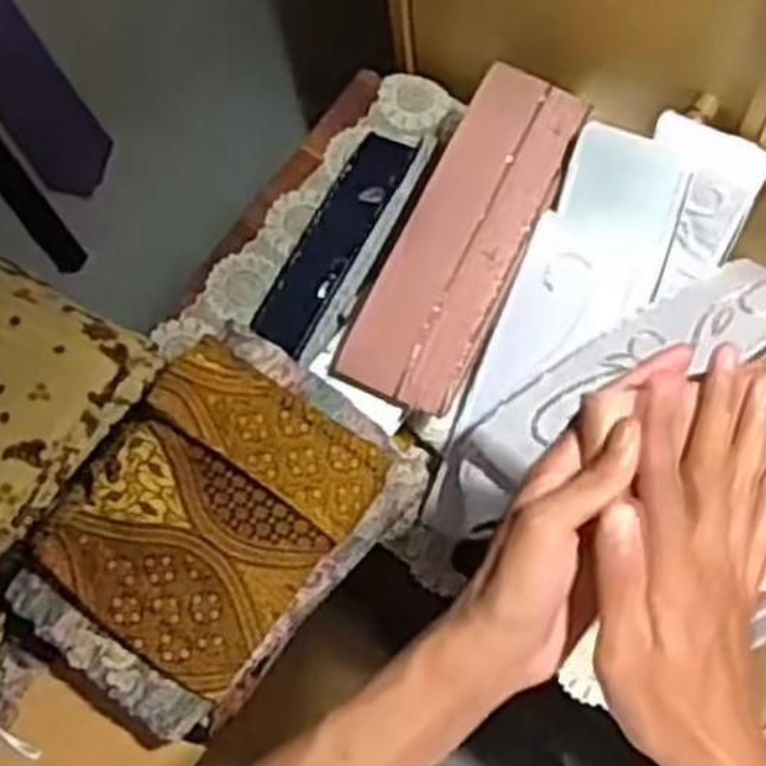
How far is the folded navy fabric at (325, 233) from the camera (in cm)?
94.6
